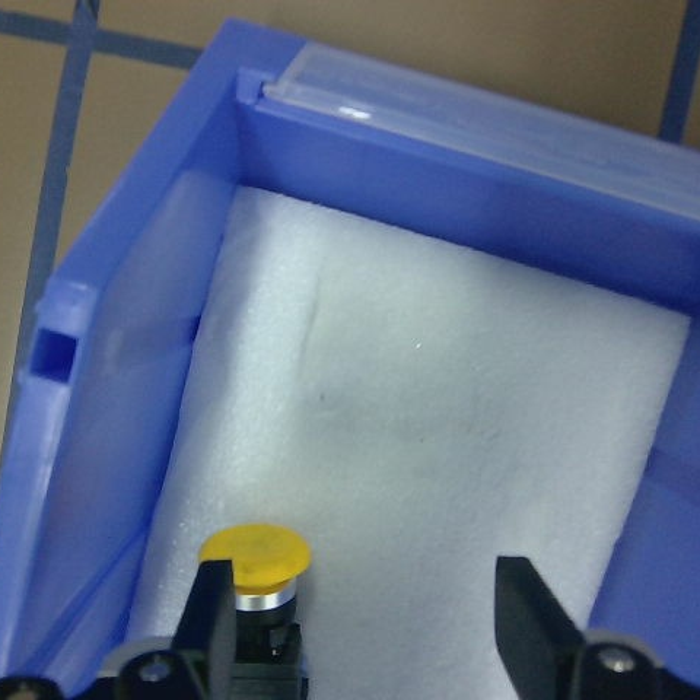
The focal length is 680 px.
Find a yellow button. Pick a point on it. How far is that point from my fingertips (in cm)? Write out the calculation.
Where the fingertips would meet: at (362, 595), depth ≈ 16.0 cm
Yellow button: at (269, 554), depth ≈ 23.4 cm
Forward = object depth − fingertip depth = 23.4 − 16.0 = 7.4 cm
Right of the fingertips ≈ -2.7 cm
Down from the fingertips ≈ 1.2 cm
Total distance = √(forward² + right² + down²) = √(7.4² + (-2.7)² + 1.2²) = 8.0 cm
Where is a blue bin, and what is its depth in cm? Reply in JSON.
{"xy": [624, 212], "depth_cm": 20.9}
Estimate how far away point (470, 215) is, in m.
0.230
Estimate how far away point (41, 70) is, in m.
0.274
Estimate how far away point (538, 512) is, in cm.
25.1
